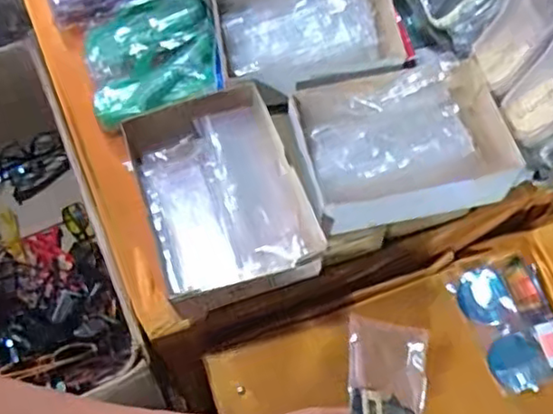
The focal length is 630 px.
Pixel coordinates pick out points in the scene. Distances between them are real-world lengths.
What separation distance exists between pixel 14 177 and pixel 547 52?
85.2 centimetres

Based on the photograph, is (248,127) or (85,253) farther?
(85,253)

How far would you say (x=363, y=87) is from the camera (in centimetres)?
72.6

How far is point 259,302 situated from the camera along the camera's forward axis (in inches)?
29.84

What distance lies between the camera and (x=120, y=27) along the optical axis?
916 millimetres

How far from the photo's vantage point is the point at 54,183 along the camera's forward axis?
1.064 metres

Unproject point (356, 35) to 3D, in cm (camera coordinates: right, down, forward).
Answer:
(9.3, -20.5, 76.3)

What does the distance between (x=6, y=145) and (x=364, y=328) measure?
2.519 ft

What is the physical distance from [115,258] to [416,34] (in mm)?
532

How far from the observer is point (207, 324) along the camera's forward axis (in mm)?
738

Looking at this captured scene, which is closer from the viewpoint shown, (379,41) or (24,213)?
(379,41)

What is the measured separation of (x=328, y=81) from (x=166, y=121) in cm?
20.2

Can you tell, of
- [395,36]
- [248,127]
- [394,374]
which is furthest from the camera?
[395,36]

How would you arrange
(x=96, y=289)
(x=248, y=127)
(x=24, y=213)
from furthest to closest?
(x=24, y=213) → (x=96, y=289) → (x=248, y=127)

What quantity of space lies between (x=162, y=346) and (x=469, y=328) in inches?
14.79

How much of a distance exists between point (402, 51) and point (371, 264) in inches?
10.36

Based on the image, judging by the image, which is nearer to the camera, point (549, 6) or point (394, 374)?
point (394, 374)

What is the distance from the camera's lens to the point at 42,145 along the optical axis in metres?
1.077

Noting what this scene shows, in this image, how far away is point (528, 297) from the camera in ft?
2.633

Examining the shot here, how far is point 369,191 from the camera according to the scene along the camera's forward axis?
26.54 inches

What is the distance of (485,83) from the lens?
0.760 metres

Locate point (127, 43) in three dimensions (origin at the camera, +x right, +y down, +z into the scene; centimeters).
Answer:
(-21.6, -23.5, 89.1)

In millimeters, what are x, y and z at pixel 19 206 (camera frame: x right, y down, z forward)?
(-443, -1, 1050)
